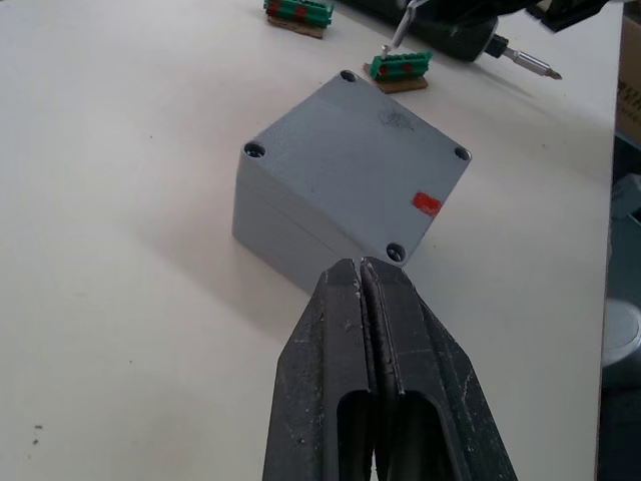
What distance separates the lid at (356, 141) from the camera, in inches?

Maybe 6.2 inches.

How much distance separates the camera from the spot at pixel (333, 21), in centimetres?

Roughly 29.7 centimetres from the viewpoint.

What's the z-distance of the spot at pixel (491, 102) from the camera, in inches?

Looks like 11.9 inches.

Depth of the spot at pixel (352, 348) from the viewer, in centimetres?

Approximately 6.4 centimetres.

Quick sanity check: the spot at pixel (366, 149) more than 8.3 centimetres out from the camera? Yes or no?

Yes.

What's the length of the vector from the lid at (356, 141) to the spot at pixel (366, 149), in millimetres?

I'd say 5 millimetres.

